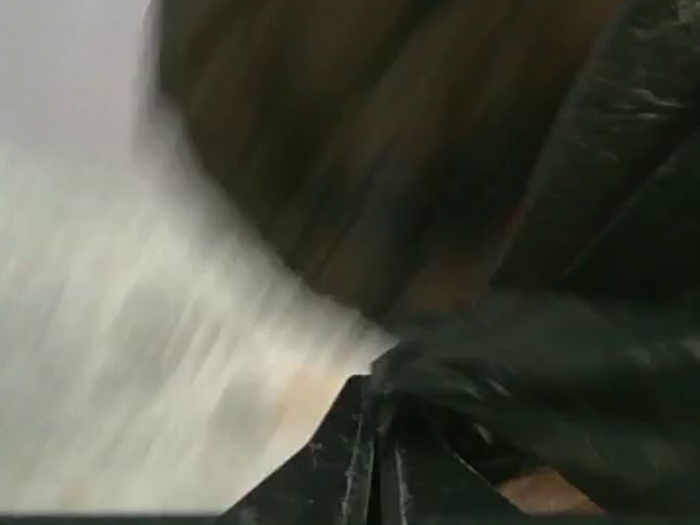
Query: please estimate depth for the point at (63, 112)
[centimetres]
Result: 72.9 cm
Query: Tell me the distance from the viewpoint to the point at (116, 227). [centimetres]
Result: 77.2 cm
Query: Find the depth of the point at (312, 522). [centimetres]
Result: 8.2 cm
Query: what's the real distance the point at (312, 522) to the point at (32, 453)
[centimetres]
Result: 54.5 cm
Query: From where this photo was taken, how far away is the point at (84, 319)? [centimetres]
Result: 67.8 cm
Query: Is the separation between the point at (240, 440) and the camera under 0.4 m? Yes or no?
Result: No
